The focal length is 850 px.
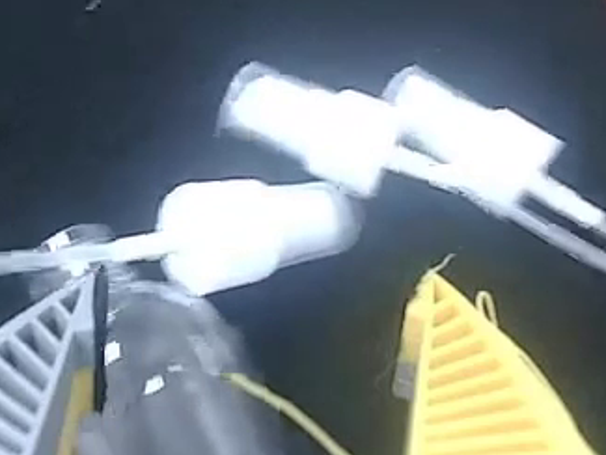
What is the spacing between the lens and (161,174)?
0.214m

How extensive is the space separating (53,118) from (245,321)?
76 millimetres

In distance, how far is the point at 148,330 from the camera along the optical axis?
180 mm

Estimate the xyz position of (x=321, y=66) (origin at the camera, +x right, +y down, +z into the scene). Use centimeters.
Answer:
(0.5, -4.7, 24.5)

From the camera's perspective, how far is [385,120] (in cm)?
20.1

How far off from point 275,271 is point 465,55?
99mm

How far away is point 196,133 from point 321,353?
68mm

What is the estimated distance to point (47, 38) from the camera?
0.234 metres

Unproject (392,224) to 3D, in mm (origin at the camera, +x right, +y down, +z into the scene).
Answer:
(22, -1, 218)

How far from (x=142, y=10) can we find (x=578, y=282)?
14.1 centimetres

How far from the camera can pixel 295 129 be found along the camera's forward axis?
201 mm

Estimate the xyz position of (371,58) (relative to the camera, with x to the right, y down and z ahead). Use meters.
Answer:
(0.020, -0.050, 0.250)

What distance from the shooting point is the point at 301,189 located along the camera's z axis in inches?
8.25

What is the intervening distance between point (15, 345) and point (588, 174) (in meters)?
0.175

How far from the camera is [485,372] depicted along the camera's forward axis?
0.112m

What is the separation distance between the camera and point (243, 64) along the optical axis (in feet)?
0.784

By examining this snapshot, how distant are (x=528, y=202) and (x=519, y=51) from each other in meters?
0.061

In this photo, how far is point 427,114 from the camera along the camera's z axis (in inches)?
8.09
